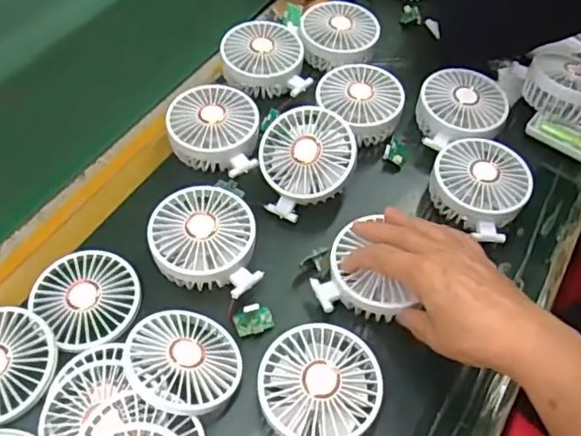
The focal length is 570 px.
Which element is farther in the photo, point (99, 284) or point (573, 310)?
point (573, 310)

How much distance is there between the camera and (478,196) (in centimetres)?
50.3

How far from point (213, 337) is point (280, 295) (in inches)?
2.74

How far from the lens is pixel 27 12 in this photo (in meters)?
0.691

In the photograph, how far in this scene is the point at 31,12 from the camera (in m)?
0.692

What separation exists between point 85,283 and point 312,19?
0.367 meters

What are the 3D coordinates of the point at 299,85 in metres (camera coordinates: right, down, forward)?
(0.009, -0.138, 0.590)

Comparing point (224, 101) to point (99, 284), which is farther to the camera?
point (224, 101)

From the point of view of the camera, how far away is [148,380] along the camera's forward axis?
1.324 feet

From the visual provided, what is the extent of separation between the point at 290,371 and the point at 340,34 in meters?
0.370

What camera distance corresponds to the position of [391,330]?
1.511 feet

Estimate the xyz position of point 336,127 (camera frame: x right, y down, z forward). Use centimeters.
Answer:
(4.2, -8.2, 51.8)

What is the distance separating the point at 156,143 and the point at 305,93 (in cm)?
16.1

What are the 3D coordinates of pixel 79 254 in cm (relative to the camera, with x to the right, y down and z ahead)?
(-18.1, 3.2, 48.7)

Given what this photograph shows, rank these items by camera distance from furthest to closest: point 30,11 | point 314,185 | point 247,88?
point 30,11, point 247,88, point 314,185

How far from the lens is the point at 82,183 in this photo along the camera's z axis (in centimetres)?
54.0

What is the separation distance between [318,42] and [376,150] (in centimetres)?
14.1

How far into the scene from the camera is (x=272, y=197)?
0.529m

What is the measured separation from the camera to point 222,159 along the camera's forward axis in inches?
20.89

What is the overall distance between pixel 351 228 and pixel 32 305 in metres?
0.269

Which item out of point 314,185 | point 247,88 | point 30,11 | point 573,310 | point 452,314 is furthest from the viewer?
point 573,310

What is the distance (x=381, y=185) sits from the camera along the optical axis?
56.1 centimetres

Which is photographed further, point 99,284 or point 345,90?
point 345,90
